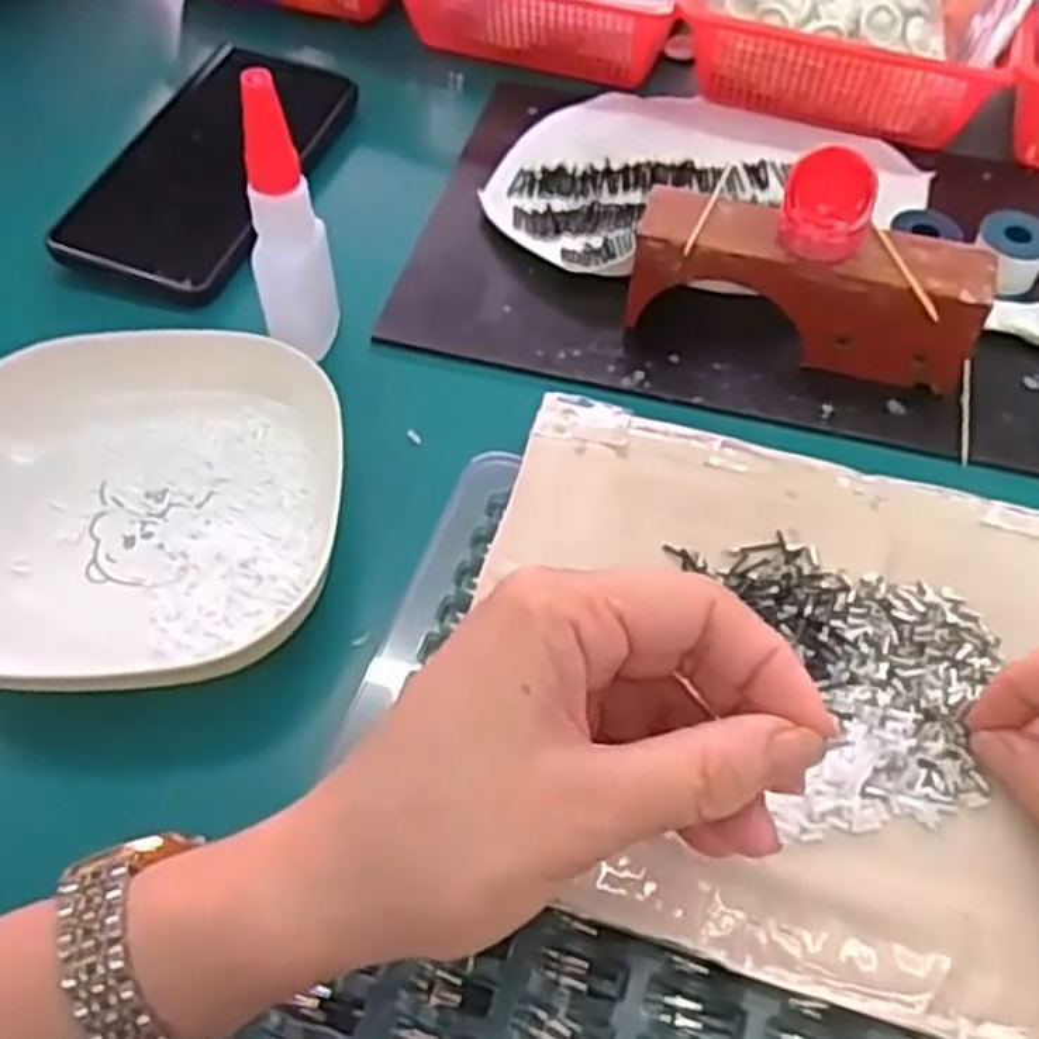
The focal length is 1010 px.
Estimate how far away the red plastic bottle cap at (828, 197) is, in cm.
37.0
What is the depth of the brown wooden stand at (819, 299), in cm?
40.0
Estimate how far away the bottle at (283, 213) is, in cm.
36.5
